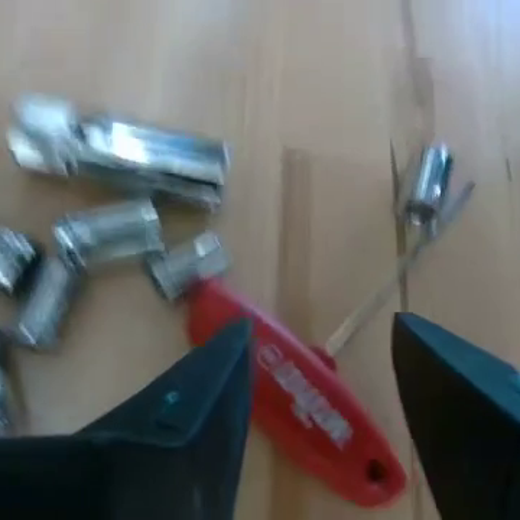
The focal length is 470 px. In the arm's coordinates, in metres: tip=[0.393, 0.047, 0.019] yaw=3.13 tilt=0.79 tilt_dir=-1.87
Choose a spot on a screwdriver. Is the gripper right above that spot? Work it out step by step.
Screwdriver: at (315, 421)
Going straight down, the gripper lands at: (312, 351)
Gap right in the image ≈ 0.000 m
Gap up in the image ≈ -0.018 m
Image right, in the arm's axes = (cos(yaw), sin(yaw)) = (cos(3.13), sin(3.13)) = (-1.000, 0.012)
Image up, in the arm's axes = (-sin(yaw), cos(yaw)) = (-0.012, -1.000)
Move = gap right × image right + gap up × image up = 0.000 × (-1.000, 0.012) + (-0.018) × (-0.012, -1.000) = (0.000, 0.018) m
Target = tip + move = (0.393, 0.047) + (0.000, 0.018) = (0.393, 0.065) m
Distance to move = √(0.000² + 0.018²) = 0.018 m
Lined up (within 0.02 m)? 0.018 < 0.02, so yes
